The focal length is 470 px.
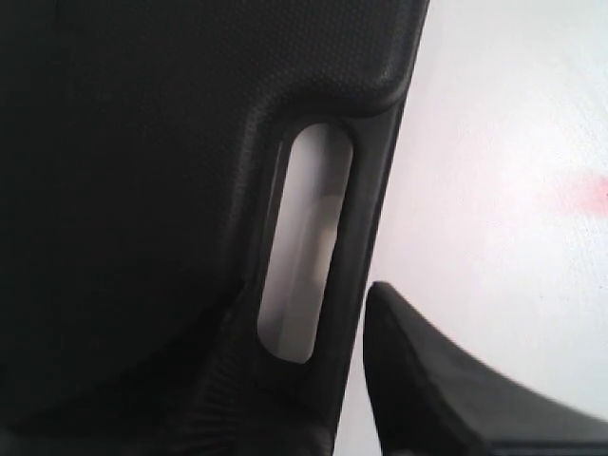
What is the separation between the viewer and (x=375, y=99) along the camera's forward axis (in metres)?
0.147

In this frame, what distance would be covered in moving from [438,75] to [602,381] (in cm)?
14.2

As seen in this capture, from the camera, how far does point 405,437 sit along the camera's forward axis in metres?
0.078

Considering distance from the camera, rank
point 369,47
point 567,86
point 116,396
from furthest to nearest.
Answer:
point 567,86 → point 369,47 → point 116,396

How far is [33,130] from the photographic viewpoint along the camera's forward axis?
0.156m

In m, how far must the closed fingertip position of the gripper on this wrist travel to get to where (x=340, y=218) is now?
0.054

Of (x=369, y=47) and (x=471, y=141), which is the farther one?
(x=471, y=141)

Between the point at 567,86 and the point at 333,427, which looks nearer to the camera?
the point at 333,427

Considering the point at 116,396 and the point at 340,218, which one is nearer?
the point at 116,396

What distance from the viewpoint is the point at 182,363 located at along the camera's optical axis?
76 millimetres

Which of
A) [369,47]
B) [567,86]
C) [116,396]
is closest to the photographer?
[116,396]

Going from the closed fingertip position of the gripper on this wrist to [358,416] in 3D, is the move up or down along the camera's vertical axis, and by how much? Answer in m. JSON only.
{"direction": "down", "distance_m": 0.056}

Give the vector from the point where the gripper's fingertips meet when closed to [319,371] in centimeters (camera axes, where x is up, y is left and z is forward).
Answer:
(-2.1, -0.4, 3.7)

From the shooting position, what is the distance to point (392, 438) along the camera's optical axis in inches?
3.44

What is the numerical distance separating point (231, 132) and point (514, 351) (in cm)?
14.6

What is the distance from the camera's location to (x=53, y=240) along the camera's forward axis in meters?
0.157

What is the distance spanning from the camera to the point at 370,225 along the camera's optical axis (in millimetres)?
158

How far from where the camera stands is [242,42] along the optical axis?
147 millimetres

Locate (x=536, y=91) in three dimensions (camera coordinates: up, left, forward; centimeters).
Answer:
(4.7, -9.4, 19.0)

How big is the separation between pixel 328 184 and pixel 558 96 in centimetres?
9.8

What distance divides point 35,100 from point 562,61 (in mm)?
196

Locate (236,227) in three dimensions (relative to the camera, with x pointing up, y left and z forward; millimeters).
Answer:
(-6, 22, 150)

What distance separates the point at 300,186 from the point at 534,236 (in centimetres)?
9.8

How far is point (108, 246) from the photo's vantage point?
154 millimetres

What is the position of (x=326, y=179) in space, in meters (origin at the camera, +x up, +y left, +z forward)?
(0.013, -0.010, 0.200)

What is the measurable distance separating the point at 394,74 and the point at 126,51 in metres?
0.086

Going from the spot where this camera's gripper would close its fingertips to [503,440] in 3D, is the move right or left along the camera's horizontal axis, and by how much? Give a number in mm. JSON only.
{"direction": "right", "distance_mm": 21}
